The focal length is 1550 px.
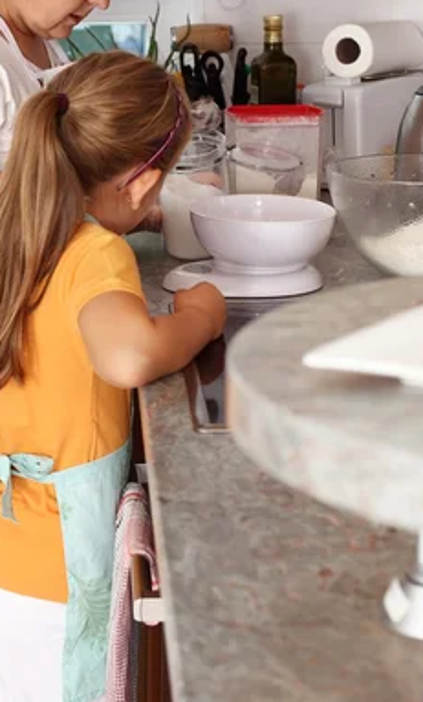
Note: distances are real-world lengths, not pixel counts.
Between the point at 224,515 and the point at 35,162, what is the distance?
0.58 meters

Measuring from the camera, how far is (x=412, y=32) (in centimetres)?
305

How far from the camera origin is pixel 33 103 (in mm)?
1716

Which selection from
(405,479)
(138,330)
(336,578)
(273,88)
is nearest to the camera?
(405,479)

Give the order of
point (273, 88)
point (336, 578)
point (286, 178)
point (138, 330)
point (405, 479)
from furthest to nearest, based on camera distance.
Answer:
point (273, 88)
point (286, 178)
point (138, 330)
point (336, 578)
point (405, 479)

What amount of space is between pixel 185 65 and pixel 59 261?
4.70ft

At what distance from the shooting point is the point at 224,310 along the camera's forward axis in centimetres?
184

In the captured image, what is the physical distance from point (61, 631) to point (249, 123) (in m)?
0.99

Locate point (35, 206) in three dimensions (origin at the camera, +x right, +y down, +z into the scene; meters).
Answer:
(-0.19, -0.16, 1.69)

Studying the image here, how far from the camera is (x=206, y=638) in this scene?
1.03 meters

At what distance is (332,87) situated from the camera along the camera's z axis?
9.46 feet

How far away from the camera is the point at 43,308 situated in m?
1.71

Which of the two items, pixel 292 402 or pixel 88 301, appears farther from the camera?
pixel 88 301

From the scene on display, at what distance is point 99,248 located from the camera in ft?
5.54

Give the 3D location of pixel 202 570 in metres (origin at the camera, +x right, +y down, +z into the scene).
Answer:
(-0.01, 0.16, 1.15)

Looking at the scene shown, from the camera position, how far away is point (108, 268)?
5.47 ft

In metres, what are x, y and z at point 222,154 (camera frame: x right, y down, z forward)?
(0.02, -0.31, 2.42)

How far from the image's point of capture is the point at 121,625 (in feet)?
5.45

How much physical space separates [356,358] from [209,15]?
2346mm

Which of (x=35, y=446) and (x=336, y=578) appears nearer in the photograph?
(x=336, y=578)

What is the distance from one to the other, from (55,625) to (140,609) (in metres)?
0.36

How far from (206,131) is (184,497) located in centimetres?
144

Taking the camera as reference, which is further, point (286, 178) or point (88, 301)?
point (286, 178)
